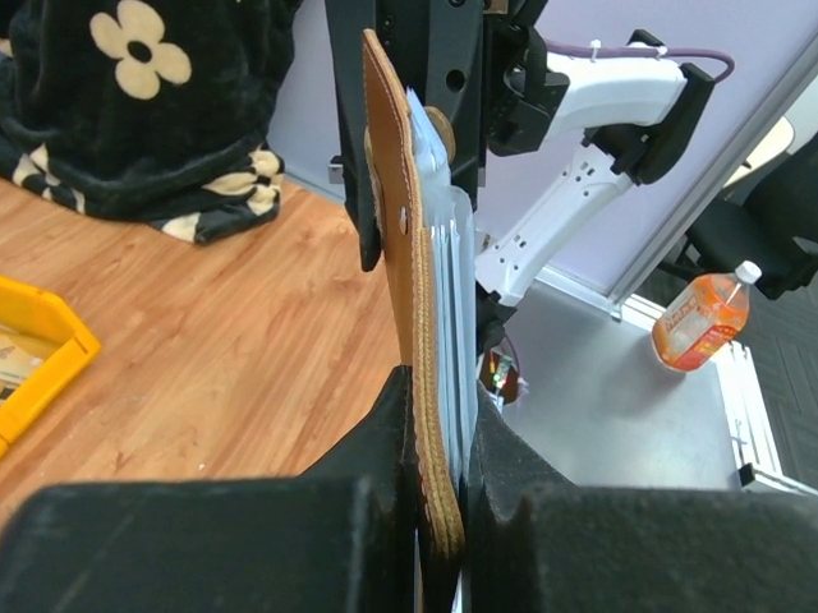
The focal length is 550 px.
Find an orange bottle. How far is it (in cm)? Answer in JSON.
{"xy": [703, 319], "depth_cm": 83.6}
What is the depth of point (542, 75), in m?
0.367
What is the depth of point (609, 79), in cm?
43.6
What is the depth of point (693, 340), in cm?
86.1
